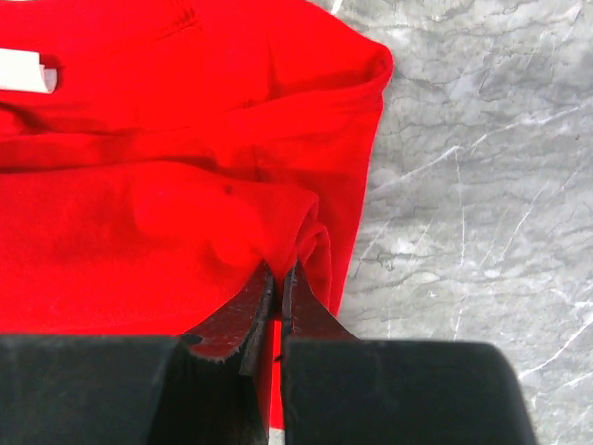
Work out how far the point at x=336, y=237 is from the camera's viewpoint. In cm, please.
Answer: About 19.5 centimeters from the camera.
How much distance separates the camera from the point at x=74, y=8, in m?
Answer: 0.159 meters, roughly.
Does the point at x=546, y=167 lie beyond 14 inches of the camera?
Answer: nope
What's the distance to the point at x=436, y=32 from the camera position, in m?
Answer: That's 0.173 meters.
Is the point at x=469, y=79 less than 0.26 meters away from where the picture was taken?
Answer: yep
